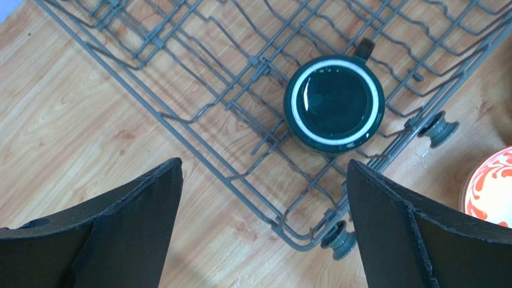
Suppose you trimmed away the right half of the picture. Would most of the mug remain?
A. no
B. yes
A.
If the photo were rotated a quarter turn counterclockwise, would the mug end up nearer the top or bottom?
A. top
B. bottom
A.
